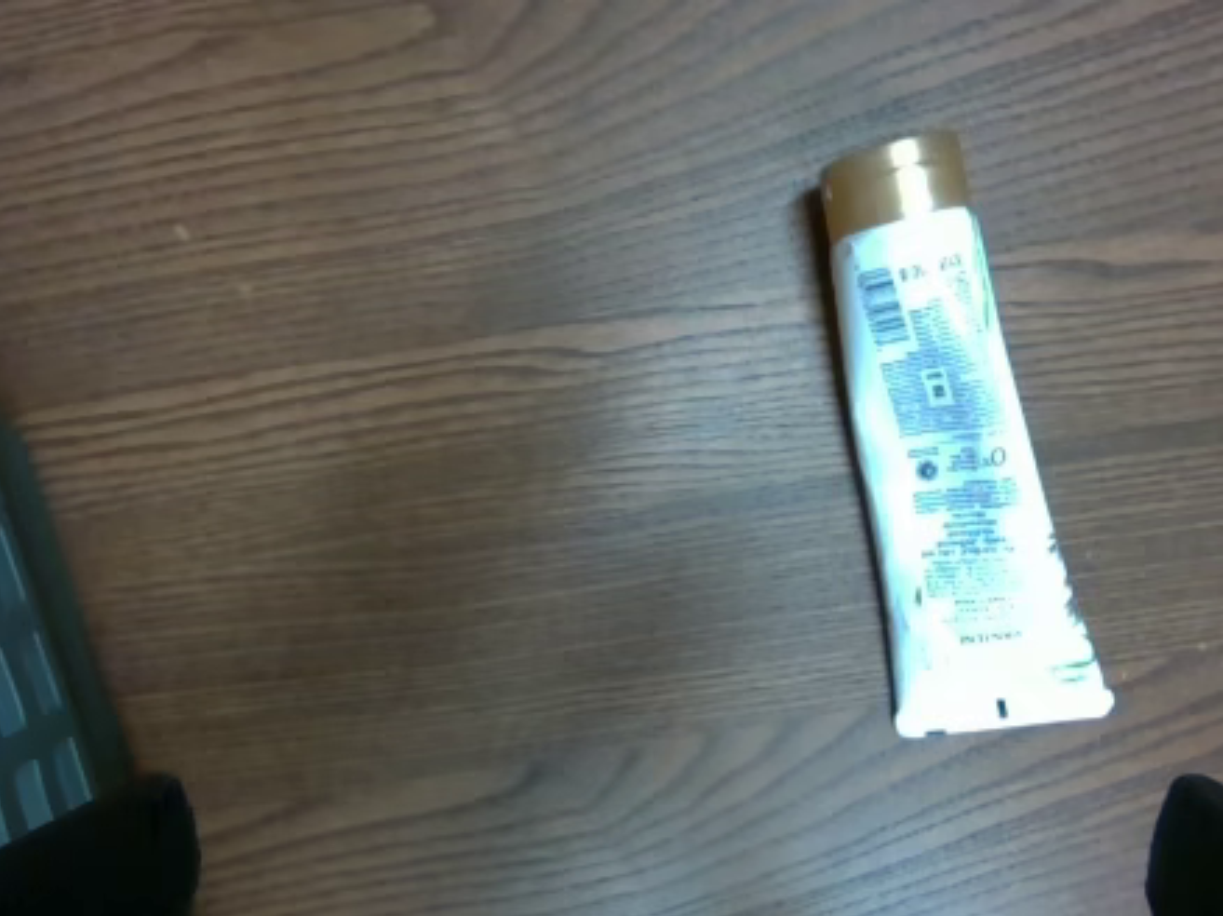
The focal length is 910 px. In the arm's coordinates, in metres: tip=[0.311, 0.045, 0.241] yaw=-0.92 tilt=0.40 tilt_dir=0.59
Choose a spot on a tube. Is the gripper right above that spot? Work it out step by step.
Tube: at (992, 652)
Going straight down, the gripper lands at: (636, 557)
Gap right in the image ≈ 0.126 m
Gap up in the image ≈ -0.029 m
Image right, in the arm's axes = (cos(yaw), sin(yaw)) = (cos(-0.92), sin(-0.92)) = (0.606, -0.796)
Image up, in the arm's axes = (-sin(yaw), cos(yaw)) = (0.796, 0.606)
Move = gap right * image right + gap up * image up = 0.126 * (0.606, -0.796) + (-0.029) * (0.796, 0.606) = (0.053, -0.118) m
New position = tip + move = (0.311, 0.045) + (0.053, -0.118) = (0.364, -0.073) m
Length of the move = sqrt(0.053^2 + (-0.118)^2) = 0.129 m
Lined up (within 0.02 m)? 0.129 >= 0.02, so no
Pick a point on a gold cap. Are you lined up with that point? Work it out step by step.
Gold cap: at (897, 180)
Going straight down, the gripper lands at: (636, 557)
Gap right in the image ≈ 0.083 m
Gap up in the image ≈ 0.129 m
Image right, in the arm's axes = (cos(yaw), sin(yaw)) = (cos(-0.92), sin(-0.92)) = (0.606, -0.796)
Image up, in the arm's axes = (-sin(yaw), cos(yaw)) = (0.796, 0.606)
Move = gap right * image right + gap up * image up = 0.083 * (0.606, -0.796) + 0.129 * (0.796, 0.606) = (0.153, 0.012) m
New position = tip + move = (0.311, 0.045) + (0.153, 0.012) = (0.464, 0.057) m
Length of the move = sqrt(0.153^2 + 0.012^2) = 0.153 m
Lined up (within 0.02 m)? 0.153 >= 0.02, so no
